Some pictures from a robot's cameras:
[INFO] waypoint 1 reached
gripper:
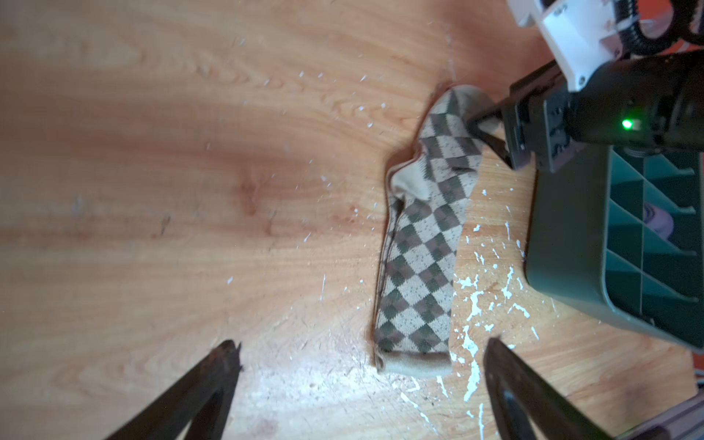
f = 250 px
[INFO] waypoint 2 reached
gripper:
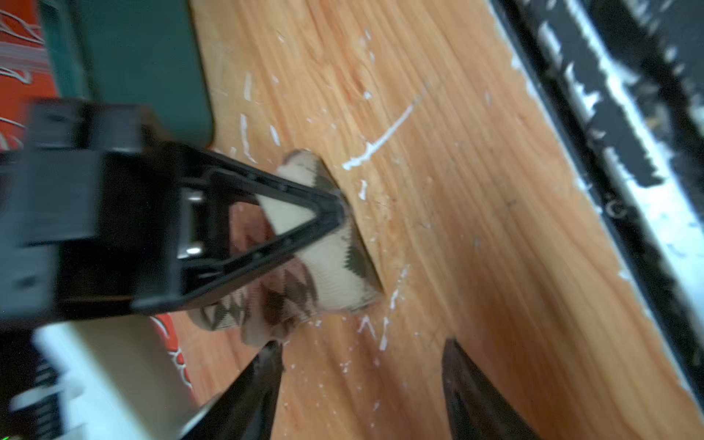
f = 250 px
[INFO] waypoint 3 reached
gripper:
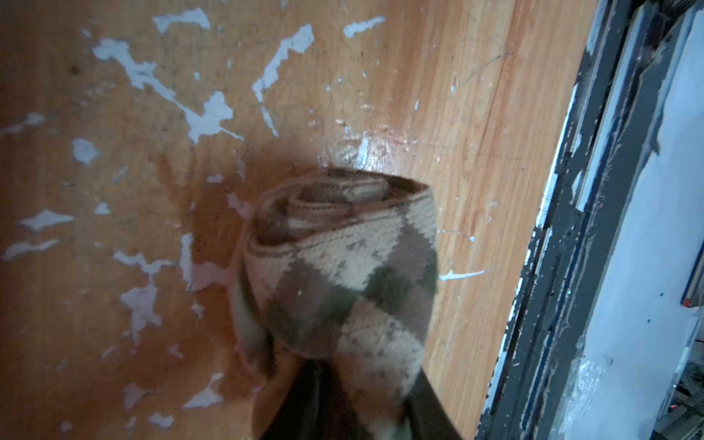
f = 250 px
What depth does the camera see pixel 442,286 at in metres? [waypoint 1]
0.261
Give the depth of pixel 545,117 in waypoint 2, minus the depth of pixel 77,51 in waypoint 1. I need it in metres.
-0.089
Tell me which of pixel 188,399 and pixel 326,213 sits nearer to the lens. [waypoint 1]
pixel 188,399
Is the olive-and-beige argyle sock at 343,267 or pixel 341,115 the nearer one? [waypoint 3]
olive-and-beige argyle sock at 343,267
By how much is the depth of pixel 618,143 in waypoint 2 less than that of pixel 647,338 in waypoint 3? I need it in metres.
0.247
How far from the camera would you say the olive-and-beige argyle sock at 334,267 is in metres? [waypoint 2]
0.127
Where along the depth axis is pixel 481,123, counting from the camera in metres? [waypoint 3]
0.132
